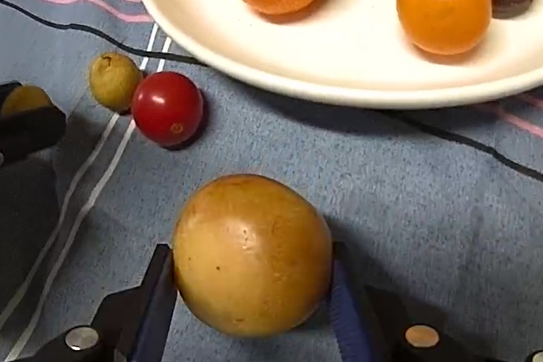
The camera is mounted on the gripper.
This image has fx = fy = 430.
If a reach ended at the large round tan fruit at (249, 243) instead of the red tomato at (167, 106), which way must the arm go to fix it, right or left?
Left
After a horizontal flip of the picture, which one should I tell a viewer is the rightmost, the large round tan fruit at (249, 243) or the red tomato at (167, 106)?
The red tomato
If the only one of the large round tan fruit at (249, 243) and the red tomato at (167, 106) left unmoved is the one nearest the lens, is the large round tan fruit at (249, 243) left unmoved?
Yes
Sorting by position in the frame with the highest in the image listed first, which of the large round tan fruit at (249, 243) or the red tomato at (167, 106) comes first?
The red tomato
